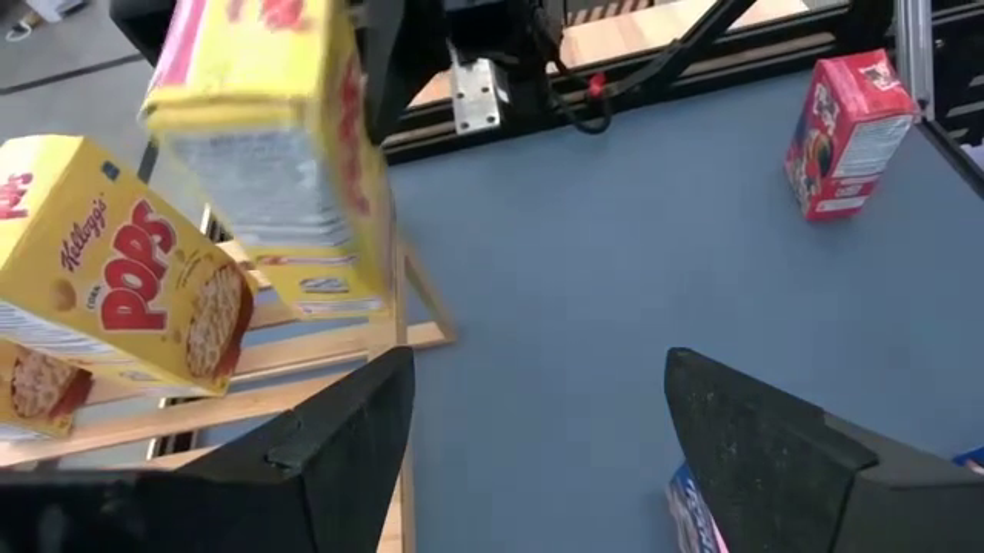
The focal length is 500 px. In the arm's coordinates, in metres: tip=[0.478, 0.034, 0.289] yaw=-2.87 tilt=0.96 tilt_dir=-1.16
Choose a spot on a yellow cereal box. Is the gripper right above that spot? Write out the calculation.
Yellow cereal box: pixel (128, 294)
Going straight down, the gripper lands at: (594, 541)
Offset right in the picture ≈ -0.179 m
Offset up in the picture ≈ 0.068 m
Picture right, in the arm's axes = (cos(yaw), sin(yaw)) = (cos(-2.87), sin(-2.87)) = (-0.963, -0.268)
Picture up, in the arm's axes = (-sin(yaw), cos(yaw)) = (0.268, -0.963)
Move = offset right × picture right + offset up × picture up = -0.179 × (-0.963, -0.268) + 0.068 × (0.268, -0.963) = (0.191, -0.018) m
Goal = tip + move = (0.478, 0.034) + (0.191, -0.018) = (0.669, 0.016) m
Length of the move = √(0.191² + (-0.018)²) = 0.192 m
Lined up (within 0.02 m)? 0.192 ≥ 0.02, so no
